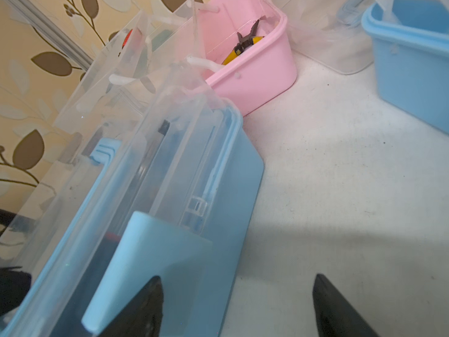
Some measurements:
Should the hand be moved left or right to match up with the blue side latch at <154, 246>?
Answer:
Left
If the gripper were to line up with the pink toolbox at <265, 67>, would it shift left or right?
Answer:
Right
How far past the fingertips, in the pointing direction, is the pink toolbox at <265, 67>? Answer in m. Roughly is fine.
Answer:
0.20 meters
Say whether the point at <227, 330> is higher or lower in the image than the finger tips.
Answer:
Lower
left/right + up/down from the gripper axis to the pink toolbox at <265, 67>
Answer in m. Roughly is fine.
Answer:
Right by 0.04 meters, then up by 0.08 meters
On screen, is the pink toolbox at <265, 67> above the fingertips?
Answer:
Yes
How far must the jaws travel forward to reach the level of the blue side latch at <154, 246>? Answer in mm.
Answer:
8 millimeters
